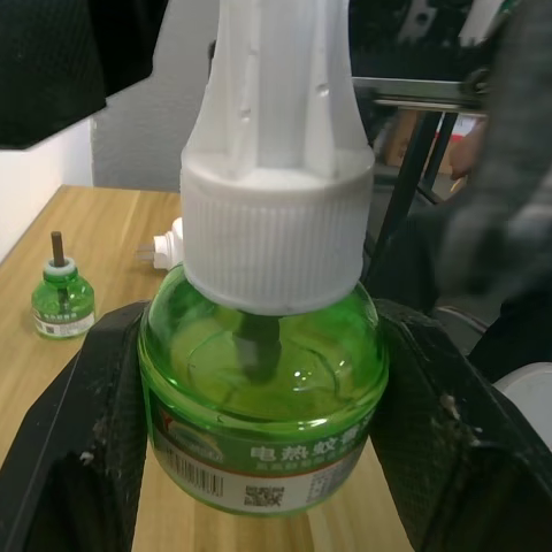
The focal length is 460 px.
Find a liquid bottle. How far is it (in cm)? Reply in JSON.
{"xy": [286, 324], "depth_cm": 6.4}
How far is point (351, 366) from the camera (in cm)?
6.6
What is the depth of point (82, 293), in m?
0.35
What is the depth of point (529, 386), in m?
0.31
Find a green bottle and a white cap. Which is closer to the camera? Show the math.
Green bottle: pixel (64, 313), depth ≈ 33.9 cm
White cap: pixel (276, 175), depth ≈ 5.6 cm
Depths: 5.6 < 33.9
Closer to the camera: white cap
